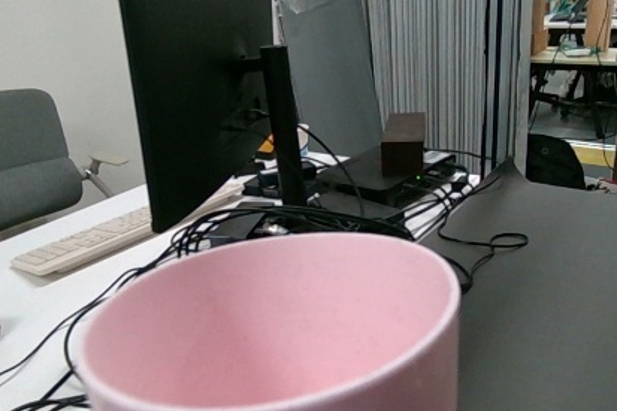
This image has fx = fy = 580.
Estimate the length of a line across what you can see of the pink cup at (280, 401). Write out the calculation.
Real size ≈ 5.8 cm
Edge pixels: (91, 401), (454, 401)
Size in pixels = 454 - 91 = 363 px
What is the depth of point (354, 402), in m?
0.080
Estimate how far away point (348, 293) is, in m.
0.131
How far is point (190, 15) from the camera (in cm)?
73.9
